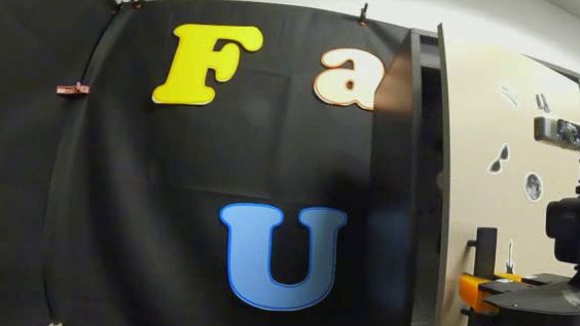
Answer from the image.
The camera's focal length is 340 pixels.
Input: Range to the cabinet @ column 404, row 263 (metres)? Digits only.
Output: 0.433
Input: Range to point column 348, row 74 (metres)? Digits only.
Output: 0.976
Input: Range to point column 264, row 9 (metres)? Digits only.
Output: 1.009
Input: Range to point column 491, row 84 (metres)? Digits only.
Output: 0.390
